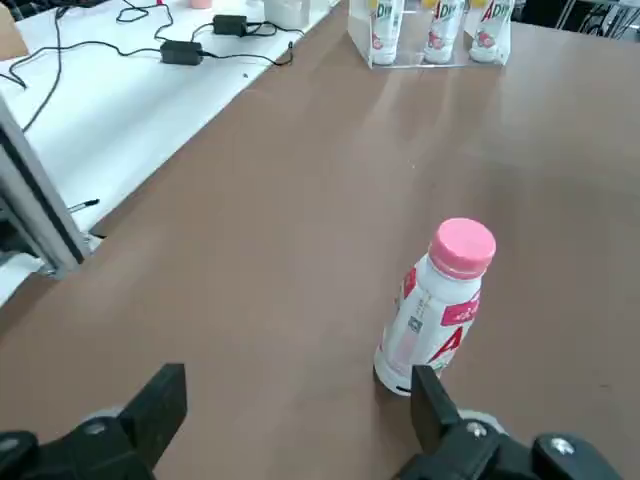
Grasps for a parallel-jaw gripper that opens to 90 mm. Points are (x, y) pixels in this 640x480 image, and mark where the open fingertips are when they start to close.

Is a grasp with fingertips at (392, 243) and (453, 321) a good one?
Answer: No

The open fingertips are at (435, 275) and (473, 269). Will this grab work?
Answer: No

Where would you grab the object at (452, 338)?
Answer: [[411, 236], [492, 309]]

